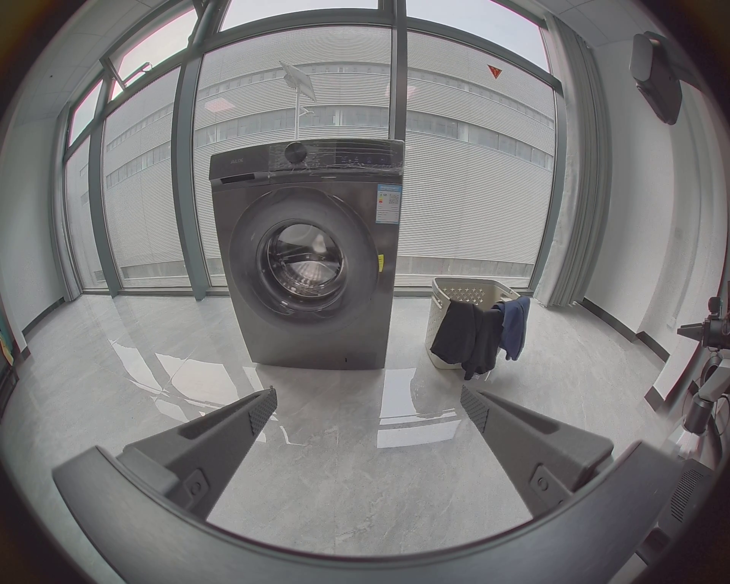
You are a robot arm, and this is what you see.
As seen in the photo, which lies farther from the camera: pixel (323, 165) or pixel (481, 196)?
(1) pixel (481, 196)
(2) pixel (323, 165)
(1)
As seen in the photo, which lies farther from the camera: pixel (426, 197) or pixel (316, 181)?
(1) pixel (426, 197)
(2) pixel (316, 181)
(1)
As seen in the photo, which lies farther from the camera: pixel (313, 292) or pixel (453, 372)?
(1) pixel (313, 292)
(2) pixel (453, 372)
(2)
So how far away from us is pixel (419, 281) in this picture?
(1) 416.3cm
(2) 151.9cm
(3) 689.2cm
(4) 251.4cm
(2)
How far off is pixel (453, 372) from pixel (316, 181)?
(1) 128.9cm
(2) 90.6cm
(2)
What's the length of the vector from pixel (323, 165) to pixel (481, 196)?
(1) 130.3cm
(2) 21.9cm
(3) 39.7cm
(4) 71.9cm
(1)
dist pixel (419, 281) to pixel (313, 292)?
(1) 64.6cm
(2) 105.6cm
(2)
